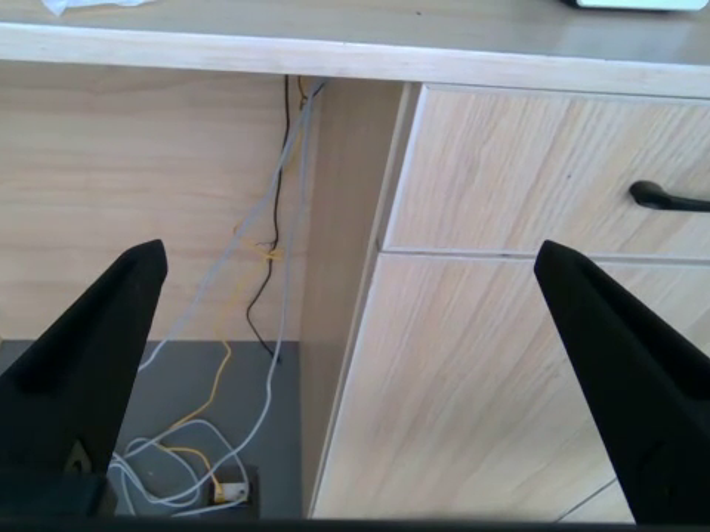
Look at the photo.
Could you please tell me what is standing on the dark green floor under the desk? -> The floor is actually grey, with cables on it.
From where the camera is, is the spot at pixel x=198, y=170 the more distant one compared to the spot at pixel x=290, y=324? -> No
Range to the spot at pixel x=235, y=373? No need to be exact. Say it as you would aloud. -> One hundred fourteen centimetres
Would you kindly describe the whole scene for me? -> The photo looks down at a pale wood-grain desk or counter with matching cupboard fronts on the right. On the left is an open space where several cables hang down to the floor and lie in a loose tangle. Two dark gripper fingers reach in from the sides.
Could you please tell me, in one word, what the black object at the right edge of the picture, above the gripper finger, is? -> Handle
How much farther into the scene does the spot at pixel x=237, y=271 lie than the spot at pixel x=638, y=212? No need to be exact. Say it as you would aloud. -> Sixty-four centimetres
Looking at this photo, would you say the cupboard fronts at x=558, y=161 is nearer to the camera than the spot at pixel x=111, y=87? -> Yes
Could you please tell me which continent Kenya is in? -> Kenya is in Africa.
